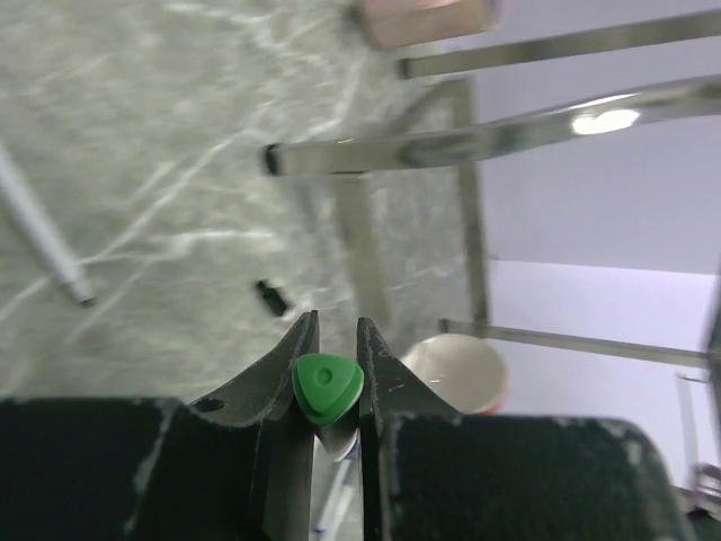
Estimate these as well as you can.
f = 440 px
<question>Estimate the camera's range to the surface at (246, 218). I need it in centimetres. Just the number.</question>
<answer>30.6</answer>
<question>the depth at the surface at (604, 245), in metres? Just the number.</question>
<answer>0.872</answer>
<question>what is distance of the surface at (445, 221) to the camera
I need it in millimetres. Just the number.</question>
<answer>680</answer>
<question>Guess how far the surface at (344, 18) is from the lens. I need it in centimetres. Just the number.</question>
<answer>39.2</answer>
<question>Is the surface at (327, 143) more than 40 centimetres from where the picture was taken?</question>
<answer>no</answer>
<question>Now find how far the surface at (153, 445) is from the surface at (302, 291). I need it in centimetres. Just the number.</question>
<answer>33.5</answer>
